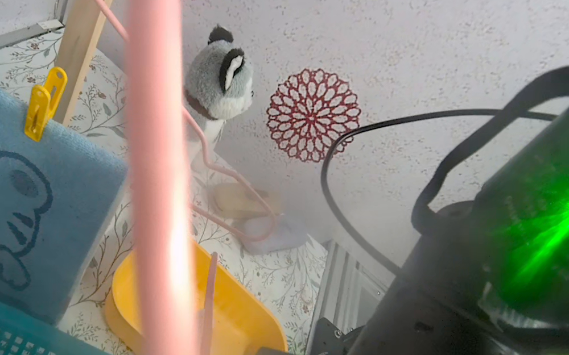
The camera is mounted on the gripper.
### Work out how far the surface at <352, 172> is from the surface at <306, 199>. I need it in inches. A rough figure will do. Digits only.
4

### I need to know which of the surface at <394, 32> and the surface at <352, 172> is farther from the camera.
surface at <352, 172>

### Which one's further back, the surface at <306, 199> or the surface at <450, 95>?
surface at <306, 199>

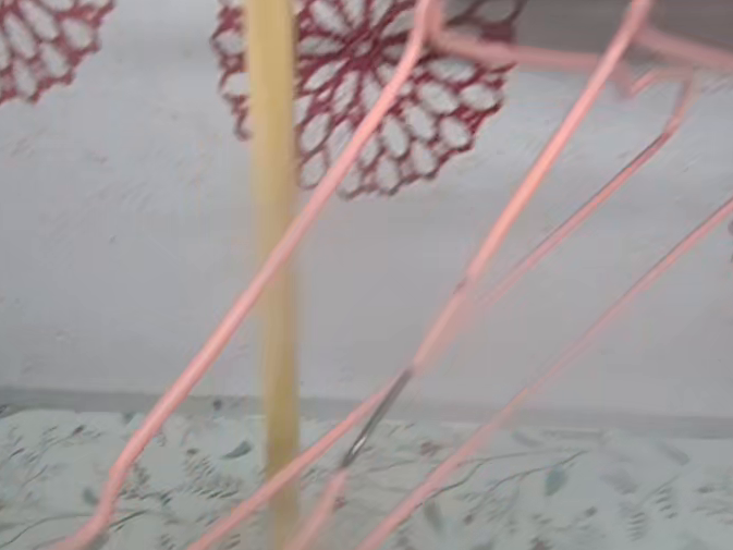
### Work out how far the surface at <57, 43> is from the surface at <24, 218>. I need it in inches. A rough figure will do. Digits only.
5

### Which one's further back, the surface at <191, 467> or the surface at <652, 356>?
surface at <652, 356>

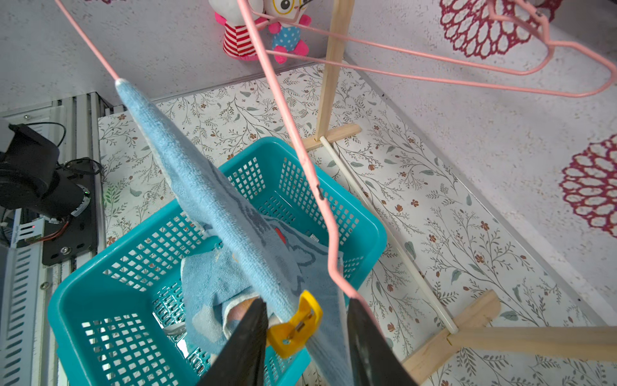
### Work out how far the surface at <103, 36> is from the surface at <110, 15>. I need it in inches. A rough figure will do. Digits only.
2

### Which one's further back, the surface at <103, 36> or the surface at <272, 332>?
surface at <103, 36>

